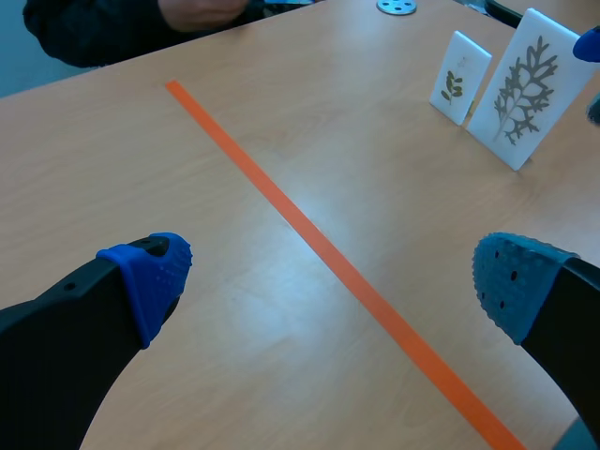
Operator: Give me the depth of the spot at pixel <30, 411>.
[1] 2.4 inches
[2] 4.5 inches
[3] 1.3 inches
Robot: 1
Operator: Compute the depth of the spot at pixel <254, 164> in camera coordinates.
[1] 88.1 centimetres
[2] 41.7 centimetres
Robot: 2
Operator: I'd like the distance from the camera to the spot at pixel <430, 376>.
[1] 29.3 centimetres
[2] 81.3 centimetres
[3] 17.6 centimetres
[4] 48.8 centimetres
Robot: 1
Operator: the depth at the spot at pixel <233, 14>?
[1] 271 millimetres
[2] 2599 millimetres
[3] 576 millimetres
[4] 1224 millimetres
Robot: 3
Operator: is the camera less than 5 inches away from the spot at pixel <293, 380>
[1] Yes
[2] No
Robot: 2
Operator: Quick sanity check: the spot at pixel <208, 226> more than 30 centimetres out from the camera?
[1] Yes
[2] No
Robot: 1
